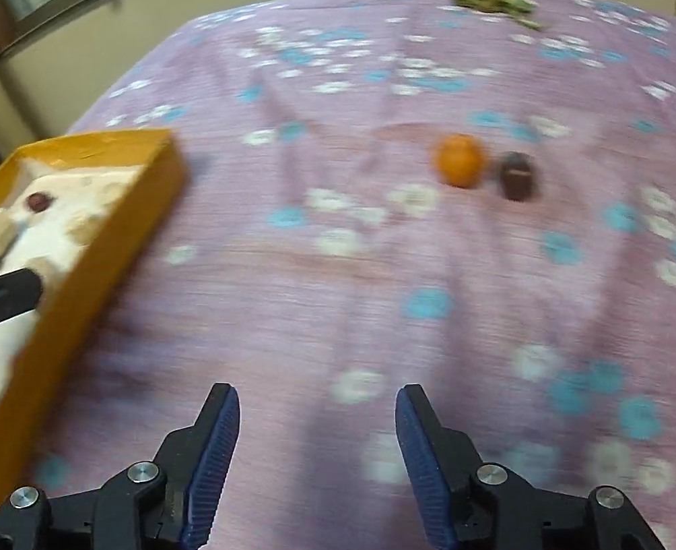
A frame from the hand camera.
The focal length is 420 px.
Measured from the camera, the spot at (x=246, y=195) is 10.4 inches away.
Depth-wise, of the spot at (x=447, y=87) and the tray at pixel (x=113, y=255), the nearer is the tray at pixel (x=113, y=255).
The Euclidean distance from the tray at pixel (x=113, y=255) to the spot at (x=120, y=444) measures 4.4 inches.
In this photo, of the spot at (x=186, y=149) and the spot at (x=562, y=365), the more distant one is the spot at (x=186, y=149).
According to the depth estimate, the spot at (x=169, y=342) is 8.0 inches from the camera.
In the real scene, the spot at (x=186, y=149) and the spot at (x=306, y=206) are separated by 5.8 inches, point to point.
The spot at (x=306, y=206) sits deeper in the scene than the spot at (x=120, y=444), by 2.9 inches.
